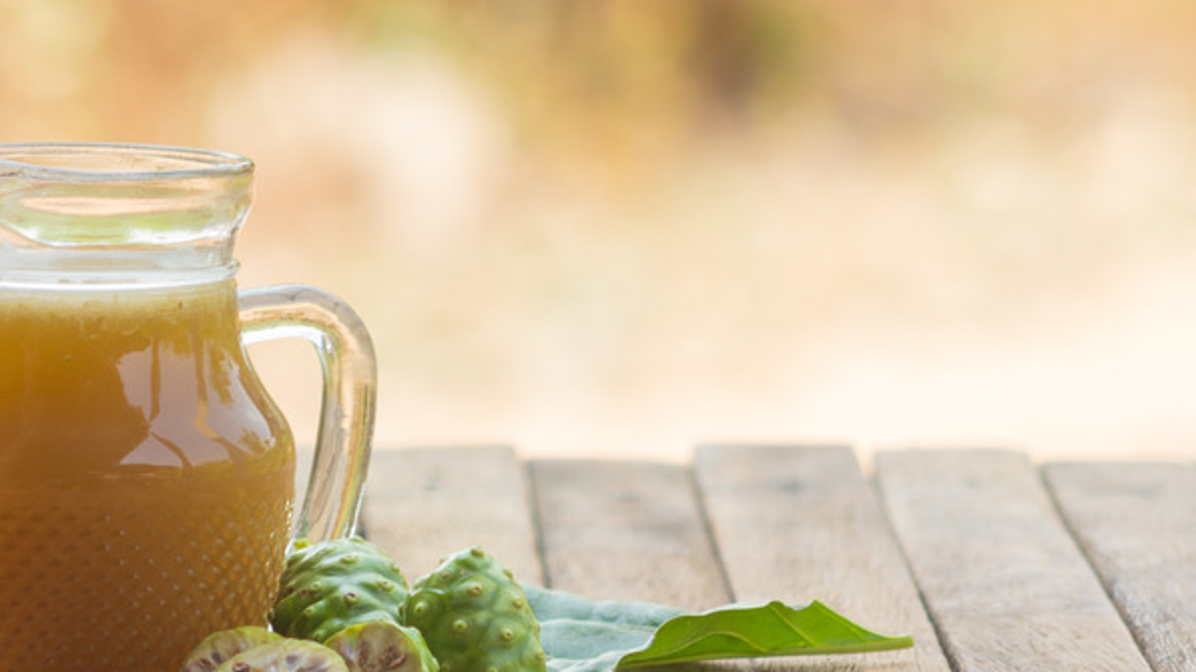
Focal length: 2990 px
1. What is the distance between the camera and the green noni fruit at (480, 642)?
32.5 inches
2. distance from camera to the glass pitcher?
32.1 inches
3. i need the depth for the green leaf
34.8 inches
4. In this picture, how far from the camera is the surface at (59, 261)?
32.3 inches
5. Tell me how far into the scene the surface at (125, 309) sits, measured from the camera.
32.4 inches
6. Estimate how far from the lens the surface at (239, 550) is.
33.0 inches
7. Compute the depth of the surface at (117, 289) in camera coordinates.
32.3 inches
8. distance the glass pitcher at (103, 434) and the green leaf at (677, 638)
7.3 inches
